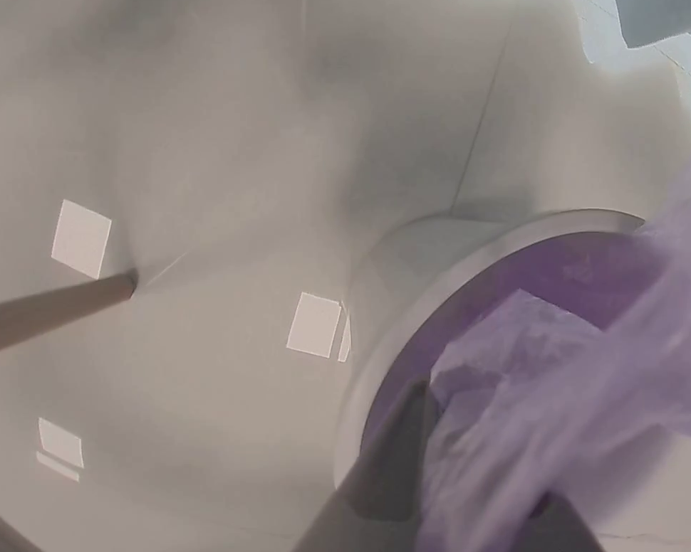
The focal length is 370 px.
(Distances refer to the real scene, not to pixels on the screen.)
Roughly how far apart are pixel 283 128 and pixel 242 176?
0.06 metres

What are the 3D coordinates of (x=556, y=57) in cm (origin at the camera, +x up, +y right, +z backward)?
(25.7, 24.6, -33.9)

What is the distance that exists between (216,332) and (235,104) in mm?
231

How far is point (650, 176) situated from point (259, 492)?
0.66 m

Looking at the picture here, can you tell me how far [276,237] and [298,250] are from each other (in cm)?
2.5

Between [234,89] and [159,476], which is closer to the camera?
[234,89]

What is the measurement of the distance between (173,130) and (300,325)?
234 mm

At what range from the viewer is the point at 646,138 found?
37.0cm

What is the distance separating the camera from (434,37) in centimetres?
33.1

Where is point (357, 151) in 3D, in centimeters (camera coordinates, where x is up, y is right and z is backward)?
(12.4, 1.0, -35.8)

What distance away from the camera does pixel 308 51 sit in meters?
0.33

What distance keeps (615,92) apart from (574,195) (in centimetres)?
15.8

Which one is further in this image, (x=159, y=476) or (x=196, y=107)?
(x=159, y=476)

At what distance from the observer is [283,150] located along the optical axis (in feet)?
1.17

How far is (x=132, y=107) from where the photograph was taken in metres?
0.34

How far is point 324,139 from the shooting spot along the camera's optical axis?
35.4cm

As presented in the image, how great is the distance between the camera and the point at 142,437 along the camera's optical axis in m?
0.43

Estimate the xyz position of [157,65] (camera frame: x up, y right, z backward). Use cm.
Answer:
(19.9, -20.4, -32.9)

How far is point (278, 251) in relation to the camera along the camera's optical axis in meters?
0.38

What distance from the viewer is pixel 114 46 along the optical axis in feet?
1.05
